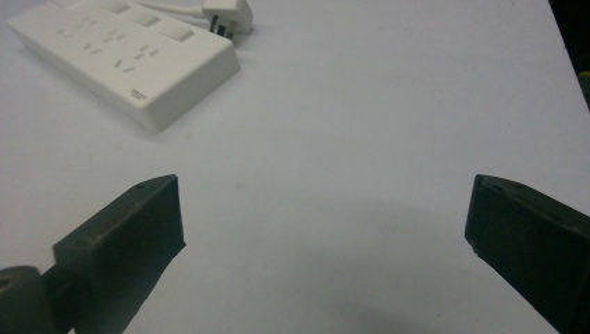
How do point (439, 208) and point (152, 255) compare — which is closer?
point (152, 255)

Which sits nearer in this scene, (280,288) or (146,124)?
(280,288)

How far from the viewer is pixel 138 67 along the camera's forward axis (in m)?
0.215

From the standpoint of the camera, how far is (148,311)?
14.1 centimetres

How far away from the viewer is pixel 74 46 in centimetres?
24.1

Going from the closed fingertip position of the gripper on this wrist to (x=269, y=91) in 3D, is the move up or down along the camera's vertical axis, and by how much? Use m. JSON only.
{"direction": "up", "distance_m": 0.063}

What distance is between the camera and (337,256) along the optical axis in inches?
5.87

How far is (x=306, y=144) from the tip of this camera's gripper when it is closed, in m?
0.084

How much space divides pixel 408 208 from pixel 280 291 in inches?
3.12

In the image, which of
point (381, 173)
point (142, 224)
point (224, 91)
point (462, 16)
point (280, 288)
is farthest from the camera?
point (462, 16)

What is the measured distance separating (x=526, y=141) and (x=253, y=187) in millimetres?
166

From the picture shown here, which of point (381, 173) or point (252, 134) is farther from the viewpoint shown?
point (252, 134)

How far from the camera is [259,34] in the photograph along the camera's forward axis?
273 millimetres

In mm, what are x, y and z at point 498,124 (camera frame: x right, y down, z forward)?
(129, -27, 190)

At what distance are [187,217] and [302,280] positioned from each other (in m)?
0.073

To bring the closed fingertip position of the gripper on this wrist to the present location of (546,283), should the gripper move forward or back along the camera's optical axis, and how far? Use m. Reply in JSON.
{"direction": "back", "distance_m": 0.044}

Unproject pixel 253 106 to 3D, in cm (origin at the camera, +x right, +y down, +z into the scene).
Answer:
(-2.9, -4.3, 21.7)

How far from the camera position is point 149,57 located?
0.725ft

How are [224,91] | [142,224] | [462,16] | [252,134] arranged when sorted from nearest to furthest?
1. [142,224]
2. [252,134]
3. [224,91]
4. [462,16]

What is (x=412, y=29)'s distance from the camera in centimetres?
25.7

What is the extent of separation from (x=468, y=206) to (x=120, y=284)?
0.160m

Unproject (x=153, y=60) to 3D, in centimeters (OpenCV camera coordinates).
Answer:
(-10.2, -7.7, 21.8)

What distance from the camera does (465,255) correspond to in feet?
0.475

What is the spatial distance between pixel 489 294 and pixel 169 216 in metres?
0.139

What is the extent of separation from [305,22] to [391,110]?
0.132 metres

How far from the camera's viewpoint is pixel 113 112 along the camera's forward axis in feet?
0.744

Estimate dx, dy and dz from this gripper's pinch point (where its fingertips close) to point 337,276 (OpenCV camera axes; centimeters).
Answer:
(1.2, 4.6, 3.2)
